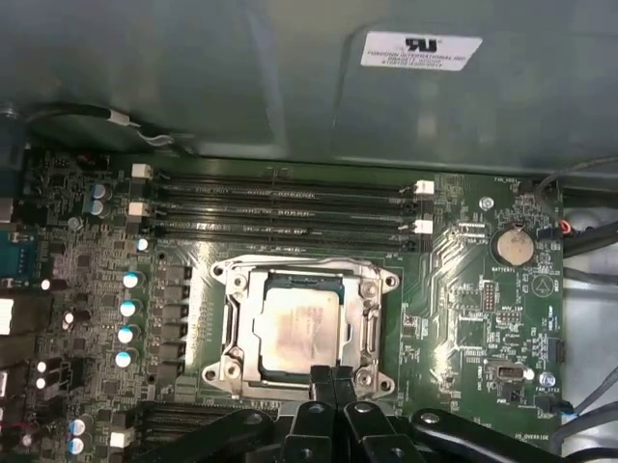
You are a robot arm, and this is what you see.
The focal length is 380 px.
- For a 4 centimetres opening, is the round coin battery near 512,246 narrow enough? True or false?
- True
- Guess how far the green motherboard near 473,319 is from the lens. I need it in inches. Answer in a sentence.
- The camera sees the green motherboard near 473,319 at a depth of 8.2 inches.
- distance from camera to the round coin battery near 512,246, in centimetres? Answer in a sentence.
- Looking through the camera, the round coin battery near 512,246 is about 20.5 centimetres away.
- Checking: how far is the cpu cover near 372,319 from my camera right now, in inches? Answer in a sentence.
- From the lens, the cpu cover near 372,319 is about 7.9 inches away.
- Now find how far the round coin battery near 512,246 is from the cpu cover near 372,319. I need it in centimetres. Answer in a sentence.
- The direct distance between the cpu cover near 372,319 and the round coin battery near 512,246 works out to 8.6 centimetres.
